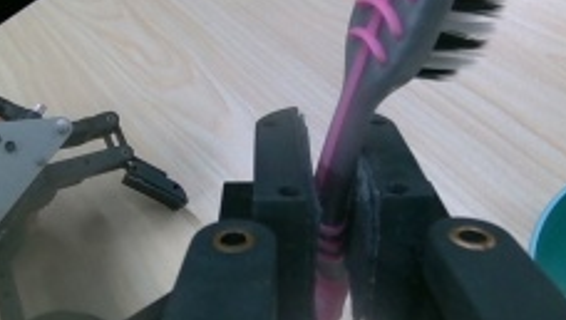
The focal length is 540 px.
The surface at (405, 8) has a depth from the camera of 76 mm.
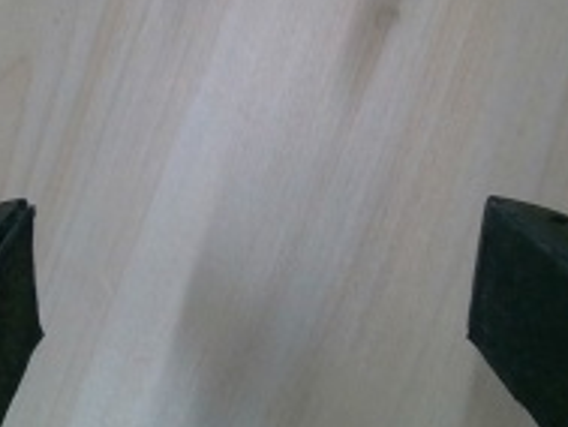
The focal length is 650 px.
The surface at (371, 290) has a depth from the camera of 153 mm.
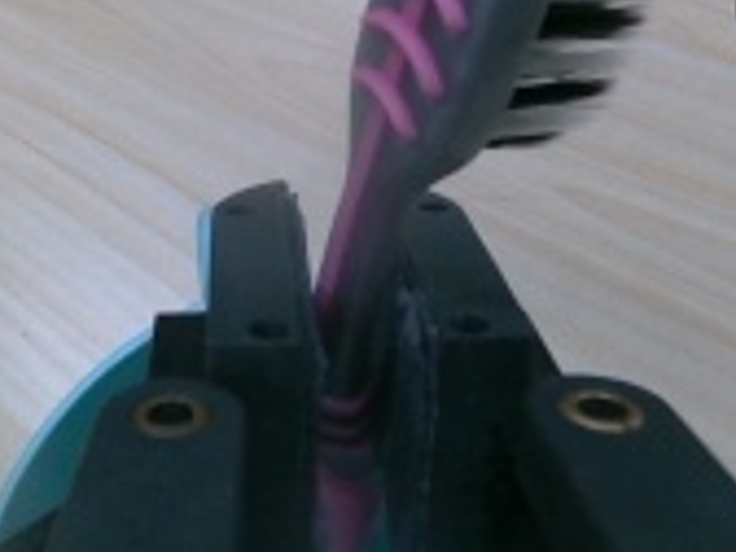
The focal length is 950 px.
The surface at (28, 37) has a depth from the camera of 311 mm.
